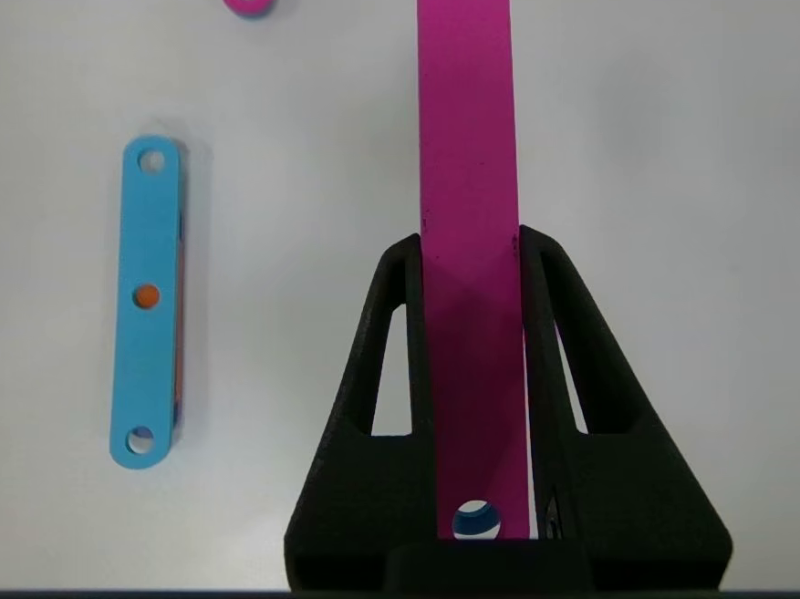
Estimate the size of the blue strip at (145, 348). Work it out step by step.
Physical size ≈ 11.7 cm
Edge pixels: (140, 467), (155, 137)
Size in the image = √((155 − 140)² + (467 − 137)²) = 330 px
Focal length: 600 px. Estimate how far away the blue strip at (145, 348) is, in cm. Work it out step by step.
Distance = focal length × physical size ÷ size in the image = 600 × 11.7 ÷ 330 = 21.3 cm
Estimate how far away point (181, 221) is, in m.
0.226
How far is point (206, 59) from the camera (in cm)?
23.5
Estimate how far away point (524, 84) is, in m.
0.248
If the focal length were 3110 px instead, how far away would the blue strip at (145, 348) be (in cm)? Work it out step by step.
Distance = focal length × physical size ÷ size in the image = 3110 × 11.7 ÷ 330 = 110.3 cm
